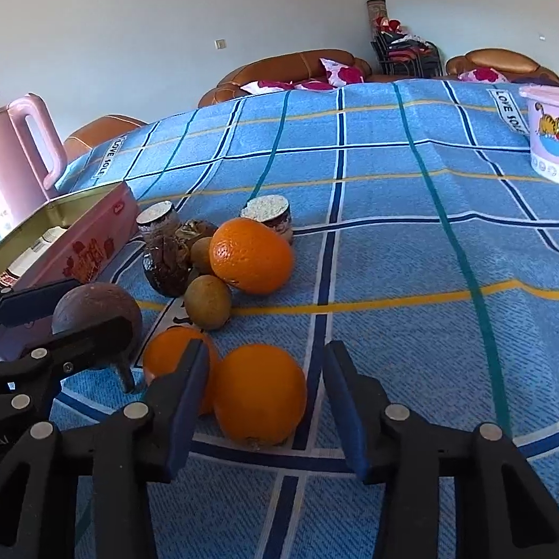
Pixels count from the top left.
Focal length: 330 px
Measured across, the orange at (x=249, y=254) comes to 46mm.
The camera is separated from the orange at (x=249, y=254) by 164mm.
